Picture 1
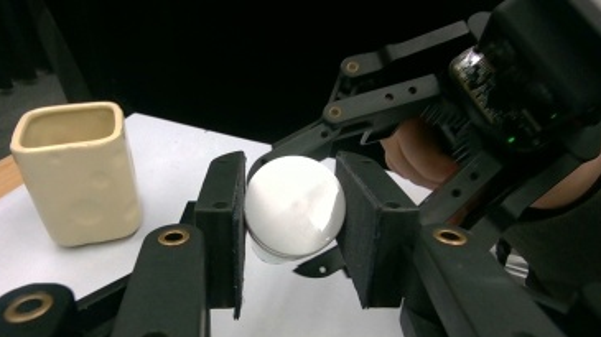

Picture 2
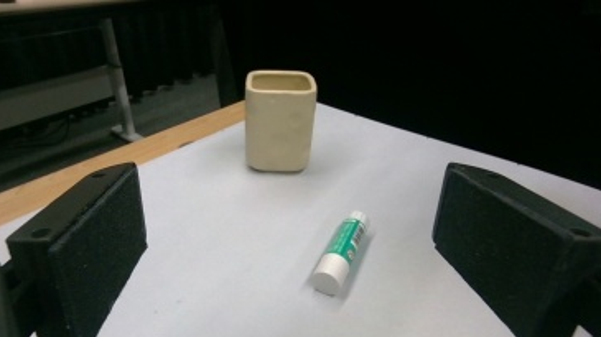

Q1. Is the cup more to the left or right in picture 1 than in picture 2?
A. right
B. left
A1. B

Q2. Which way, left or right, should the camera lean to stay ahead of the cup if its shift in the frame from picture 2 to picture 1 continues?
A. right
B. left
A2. B

